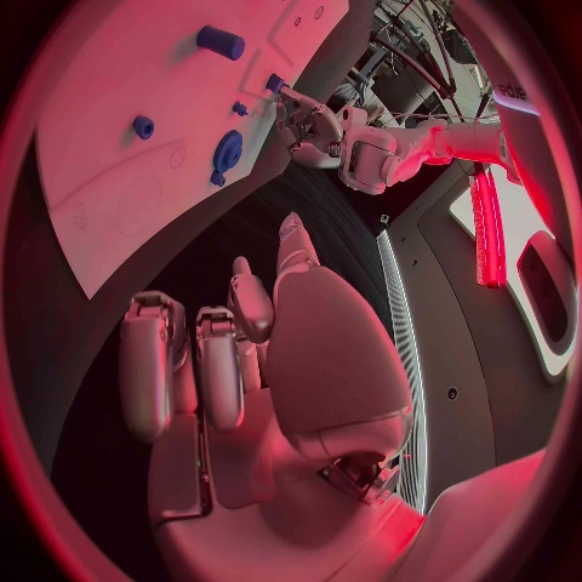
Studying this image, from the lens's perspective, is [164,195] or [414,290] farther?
[414,290]

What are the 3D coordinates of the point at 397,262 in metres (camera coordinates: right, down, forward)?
(1.532, -0.313, 1.949)

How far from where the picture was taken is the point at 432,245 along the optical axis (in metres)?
1.493

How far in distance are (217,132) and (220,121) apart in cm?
1.5

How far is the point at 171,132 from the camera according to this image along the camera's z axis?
0.343 ft

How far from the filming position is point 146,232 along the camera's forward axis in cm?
16.3

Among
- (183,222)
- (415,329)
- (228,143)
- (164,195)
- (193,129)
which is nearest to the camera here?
(193,129)

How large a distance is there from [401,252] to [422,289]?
2.171 feet

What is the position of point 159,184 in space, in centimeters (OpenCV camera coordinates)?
(-14.7, -9.9, 14.1)

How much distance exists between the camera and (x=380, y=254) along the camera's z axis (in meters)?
2.310

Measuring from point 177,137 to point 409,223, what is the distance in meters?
2.834

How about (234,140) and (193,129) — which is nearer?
(193,129)

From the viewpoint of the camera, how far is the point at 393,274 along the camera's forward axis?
1.916 m

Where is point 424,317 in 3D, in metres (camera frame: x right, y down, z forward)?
(1.381, 0.210, 1.277)

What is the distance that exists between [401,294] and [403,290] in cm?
4.6

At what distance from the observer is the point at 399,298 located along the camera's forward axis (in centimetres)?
167.1

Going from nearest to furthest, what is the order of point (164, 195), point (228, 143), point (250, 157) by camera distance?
point (164, 195) → point (228, 143) → point (250, 157)

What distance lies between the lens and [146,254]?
19.6 cm

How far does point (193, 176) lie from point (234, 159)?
0.075m

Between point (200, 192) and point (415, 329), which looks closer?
point (200, 192)

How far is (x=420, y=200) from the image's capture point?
1950mm

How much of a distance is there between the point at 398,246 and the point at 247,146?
247.9 centimetres

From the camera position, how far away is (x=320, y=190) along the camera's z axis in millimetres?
1707
